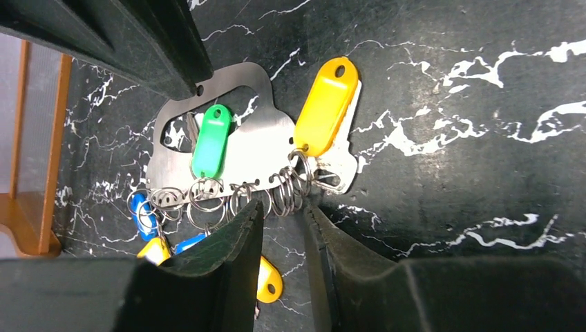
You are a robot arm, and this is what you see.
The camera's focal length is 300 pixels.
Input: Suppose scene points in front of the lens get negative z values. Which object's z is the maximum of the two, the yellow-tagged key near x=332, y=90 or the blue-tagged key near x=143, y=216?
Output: the yellow-tagged key
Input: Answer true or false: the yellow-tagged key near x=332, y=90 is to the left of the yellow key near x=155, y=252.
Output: false
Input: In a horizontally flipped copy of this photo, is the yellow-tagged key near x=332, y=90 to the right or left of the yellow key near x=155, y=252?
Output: left
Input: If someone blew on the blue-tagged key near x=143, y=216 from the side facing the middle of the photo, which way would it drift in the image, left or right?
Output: left
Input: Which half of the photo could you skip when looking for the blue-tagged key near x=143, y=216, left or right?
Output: right
